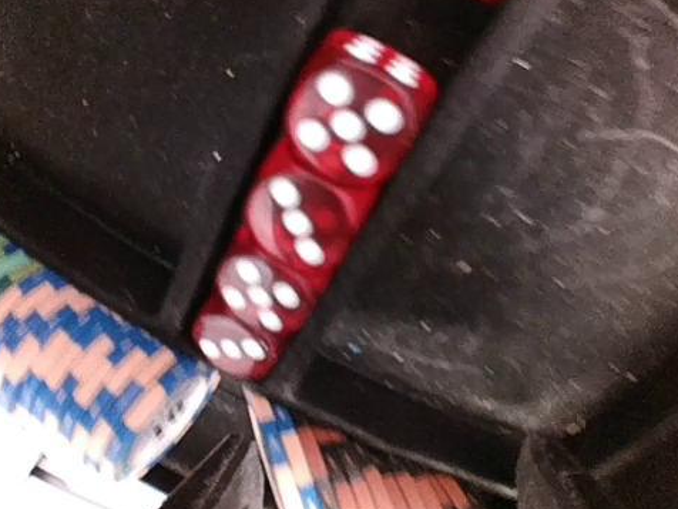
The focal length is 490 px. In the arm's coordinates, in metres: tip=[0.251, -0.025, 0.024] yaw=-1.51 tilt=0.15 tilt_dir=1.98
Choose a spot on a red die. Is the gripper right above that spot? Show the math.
Red die: pixel (361, 101)
Spot straight below the gripper: (389, 459)
Offset right in the picture ~ -0.003 m
Offset up in the picture ~ 0.074 m
Picture right, in the arm's axes = (cos(yaw), sin(yaw)) = (cos(-1.51), sin(-1.51)) = (0.061, -0.998)
Picture up, in the arm's axes = (-sin(yaw), cos(yaw)) = (0.998, 0.061)
Move = offset right * picture right + offset up * picture up = -0.003 * (0.061, -0.998) + 0.074 * (0.998, 0.061) = (0.074, 0.008) m
New position = tip + move = (0.251, -0.025) + (0.074, 0.008) = (0.325, -0.017) m
Distance to move = sqrt(0.074**2 + 0.008**2) = 0.074 m
Lined up (within 0.02 m)? 0.074 >= 0.02, so no
